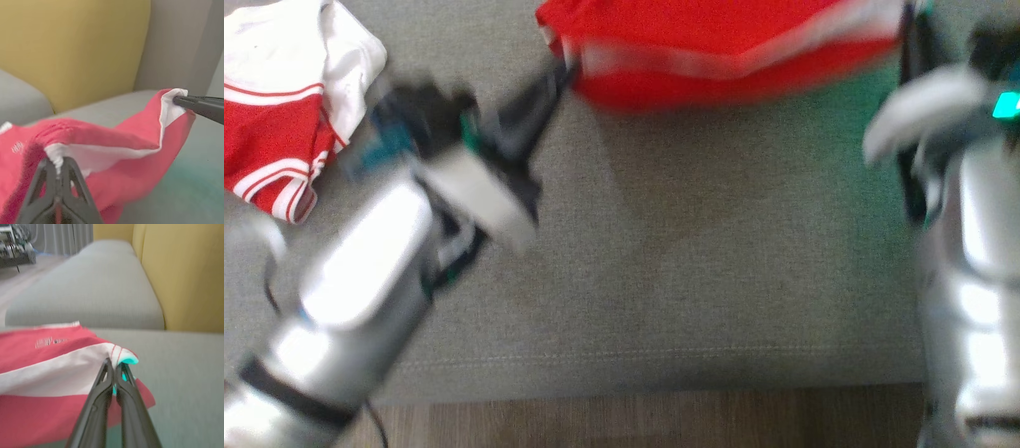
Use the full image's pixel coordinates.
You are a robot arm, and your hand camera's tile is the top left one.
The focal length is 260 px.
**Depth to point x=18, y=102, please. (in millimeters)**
604 millimeters

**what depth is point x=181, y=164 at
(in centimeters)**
41.1 centimeters

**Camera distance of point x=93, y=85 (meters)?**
0.712 meters

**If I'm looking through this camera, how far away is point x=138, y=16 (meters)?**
0.730 meters

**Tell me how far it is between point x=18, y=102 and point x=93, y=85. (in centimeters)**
21.1 centimeters

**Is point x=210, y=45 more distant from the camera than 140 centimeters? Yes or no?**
No

